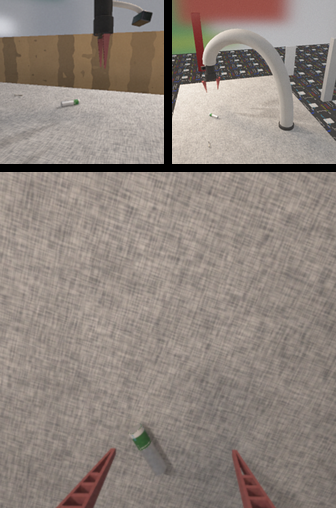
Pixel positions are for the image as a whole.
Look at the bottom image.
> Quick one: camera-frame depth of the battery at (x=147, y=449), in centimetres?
26.7 centimetres
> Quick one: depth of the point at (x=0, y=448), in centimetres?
30.7 centimetres
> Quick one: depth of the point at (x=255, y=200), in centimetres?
21.4 centimetres
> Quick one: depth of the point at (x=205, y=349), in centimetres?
25.1 centimetres
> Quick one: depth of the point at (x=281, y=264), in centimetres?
22.4 centimetres
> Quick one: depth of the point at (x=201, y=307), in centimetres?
24.2 centimetres
